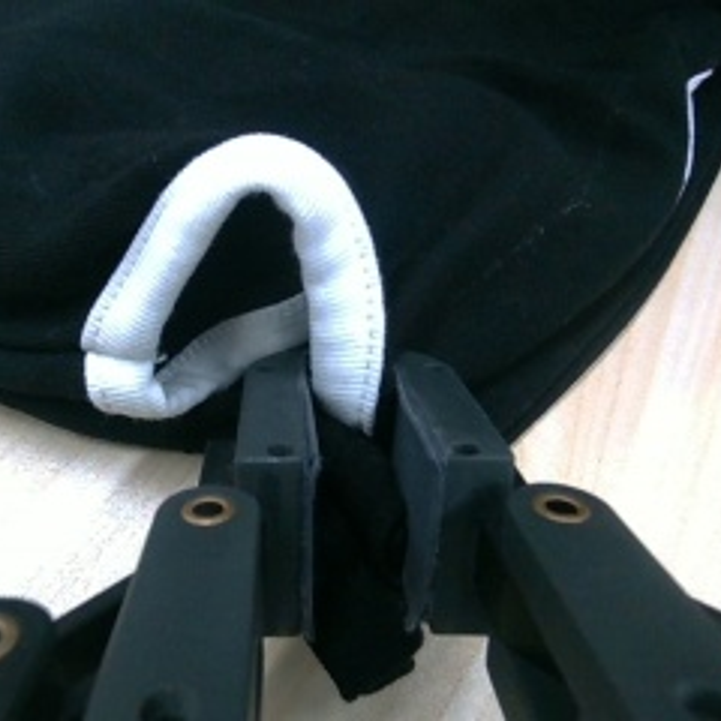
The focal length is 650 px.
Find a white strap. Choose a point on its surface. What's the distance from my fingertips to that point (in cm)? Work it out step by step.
Where the fingertips would meet: at (347, 404), depth ~ 11.4 cm
White strap: at (256, 163), depth ~ 9.3 cm
Ahead = object depth - fingertip depth = 9.3 - 11.4 = -2.1 cm
Right of the fingertips ~ -1.5 cm
Down from the fingertips ~ -3.6 cm
Total distance = sqrt(ahead**2 + right**2 + down**2) = sqrt((-2.1)**2 + (-1.5)**2 + (-3.6)**2) = 4.4 cm
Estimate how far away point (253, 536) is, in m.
0.065
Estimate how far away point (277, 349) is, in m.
0.116
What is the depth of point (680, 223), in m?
0.165
